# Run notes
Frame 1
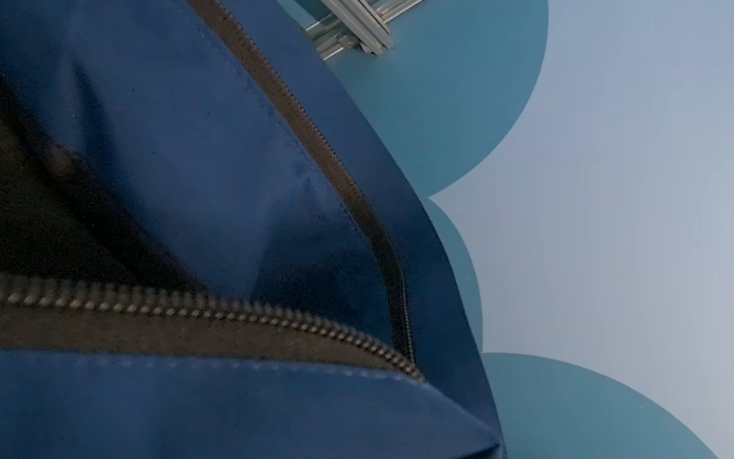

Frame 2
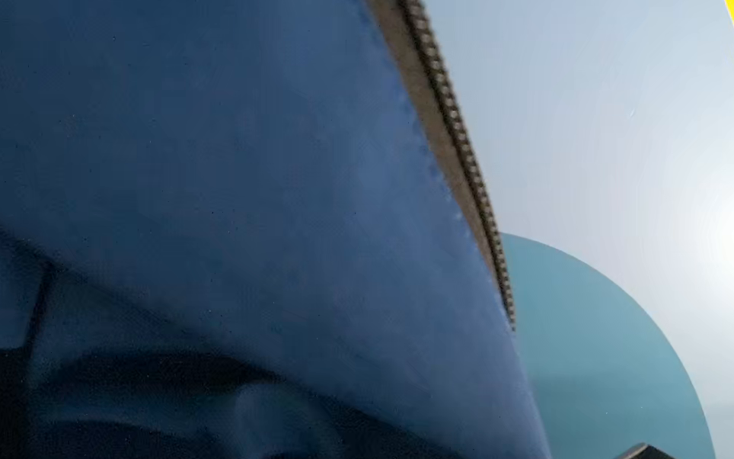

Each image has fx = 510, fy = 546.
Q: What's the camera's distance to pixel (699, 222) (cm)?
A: 53.5 cm
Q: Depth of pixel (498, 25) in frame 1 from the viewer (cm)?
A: 69.2 cm
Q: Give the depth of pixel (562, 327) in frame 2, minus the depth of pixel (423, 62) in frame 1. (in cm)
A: -14.8 cm
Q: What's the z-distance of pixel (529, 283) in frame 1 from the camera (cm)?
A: 64.5 cm
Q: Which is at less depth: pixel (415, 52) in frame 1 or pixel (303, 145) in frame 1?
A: pixel (303, 145) in frame 1
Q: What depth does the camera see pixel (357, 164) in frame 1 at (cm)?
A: 17.6 cm
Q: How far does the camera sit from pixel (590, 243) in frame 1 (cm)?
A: 61.4 cm
